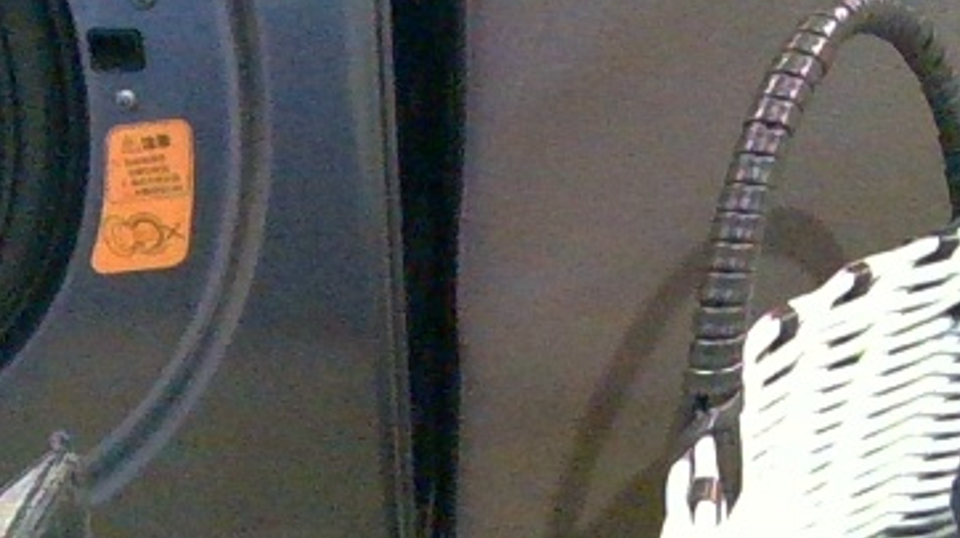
Input: To avoid the dark handle at (865, 17), does the gripper go right or left?
Output: left
Input: Moving 8 centimetres along the pointing direction, do the gripper's fingertips undershoot the dark handle at (865, 17)? (Y/N)
Output: Y
